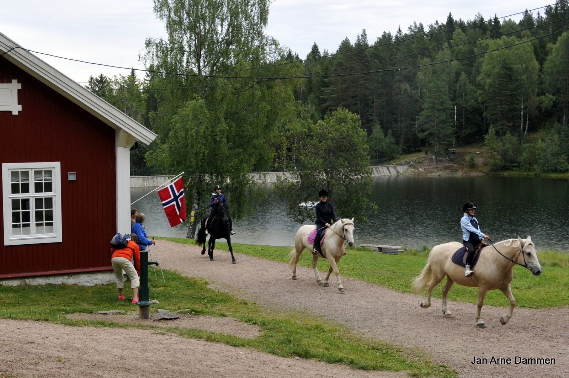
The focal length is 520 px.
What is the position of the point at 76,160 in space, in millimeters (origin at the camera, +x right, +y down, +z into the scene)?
(-5074, -693, 12594)

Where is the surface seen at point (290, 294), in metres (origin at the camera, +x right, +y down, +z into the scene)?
(0.15, 2.64, 12.95)

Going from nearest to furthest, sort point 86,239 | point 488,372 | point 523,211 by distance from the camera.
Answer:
point 488,372 → point 86,239 → point 523,211

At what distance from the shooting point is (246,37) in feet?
98.5

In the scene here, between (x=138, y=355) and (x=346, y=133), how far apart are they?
28.1m

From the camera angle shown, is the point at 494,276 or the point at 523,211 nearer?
the point at 494,276

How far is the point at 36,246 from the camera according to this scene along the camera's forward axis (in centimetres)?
1225

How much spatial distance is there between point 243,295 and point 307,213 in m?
21.2

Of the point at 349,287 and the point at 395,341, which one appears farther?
the point at 349,287

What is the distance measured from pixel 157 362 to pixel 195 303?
5079 mm

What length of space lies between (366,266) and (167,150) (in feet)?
45.6

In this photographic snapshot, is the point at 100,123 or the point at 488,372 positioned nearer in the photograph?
the point at 488,372

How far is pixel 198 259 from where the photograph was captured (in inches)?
724

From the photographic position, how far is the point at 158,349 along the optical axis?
23.5ft

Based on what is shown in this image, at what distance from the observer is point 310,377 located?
6.70 metres

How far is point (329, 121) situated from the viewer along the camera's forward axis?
35.4 metres

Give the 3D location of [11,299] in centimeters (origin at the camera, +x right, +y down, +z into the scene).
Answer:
(-581, 235, 1099)

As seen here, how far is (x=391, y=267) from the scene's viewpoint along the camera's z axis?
18062 millimetres

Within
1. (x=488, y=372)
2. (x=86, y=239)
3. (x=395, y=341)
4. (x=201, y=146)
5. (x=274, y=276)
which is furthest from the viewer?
(x=201, y=146)

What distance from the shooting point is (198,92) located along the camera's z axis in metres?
29.0

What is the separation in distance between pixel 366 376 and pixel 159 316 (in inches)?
171

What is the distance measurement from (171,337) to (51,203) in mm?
6178

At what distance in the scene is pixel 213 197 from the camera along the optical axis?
17.7 meters
